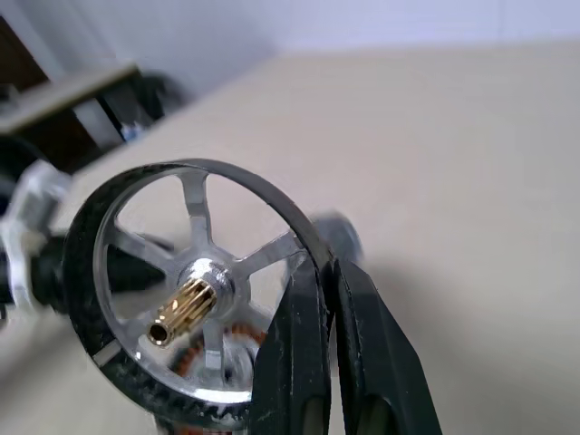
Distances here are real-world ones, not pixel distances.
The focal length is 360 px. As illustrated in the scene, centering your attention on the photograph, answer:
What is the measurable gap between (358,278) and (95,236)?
0.086 meters

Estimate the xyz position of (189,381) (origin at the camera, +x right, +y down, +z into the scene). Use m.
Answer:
(-0.034, 0.057, 0.122)

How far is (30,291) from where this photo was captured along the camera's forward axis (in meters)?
0.265

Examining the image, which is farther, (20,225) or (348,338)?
(20,225)

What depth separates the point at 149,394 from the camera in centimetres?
12.1

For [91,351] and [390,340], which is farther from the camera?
[91,351]

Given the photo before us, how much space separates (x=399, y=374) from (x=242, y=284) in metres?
0.059

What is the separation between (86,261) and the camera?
11.8 centimetres

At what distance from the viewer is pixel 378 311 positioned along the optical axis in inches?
2.86

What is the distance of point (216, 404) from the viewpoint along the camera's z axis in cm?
12.0

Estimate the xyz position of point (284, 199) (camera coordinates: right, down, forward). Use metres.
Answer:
(-0.001, -0.005, 0.095)

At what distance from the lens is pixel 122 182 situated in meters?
0.103

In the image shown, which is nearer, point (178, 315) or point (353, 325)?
point (353, 325)

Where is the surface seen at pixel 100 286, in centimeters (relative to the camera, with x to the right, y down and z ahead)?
(-6.4, 2.4, 12.1)

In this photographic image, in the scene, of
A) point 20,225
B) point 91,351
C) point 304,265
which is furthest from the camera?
point 20,225

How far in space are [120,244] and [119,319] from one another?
2.8 centimetres

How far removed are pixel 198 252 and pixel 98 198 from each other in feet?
0.113

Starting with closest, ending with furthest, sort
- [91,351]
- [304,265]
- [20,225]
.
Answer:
[304,265] < [91,351] < [20,225]

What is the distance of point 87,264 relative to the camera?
11.8cm

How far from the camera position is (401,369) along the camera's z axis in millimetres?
63

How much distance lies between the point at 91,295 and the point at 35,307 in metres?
0.200

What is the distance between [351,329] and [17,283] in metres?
0.290

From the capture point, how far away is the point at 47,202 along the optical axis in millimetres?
264
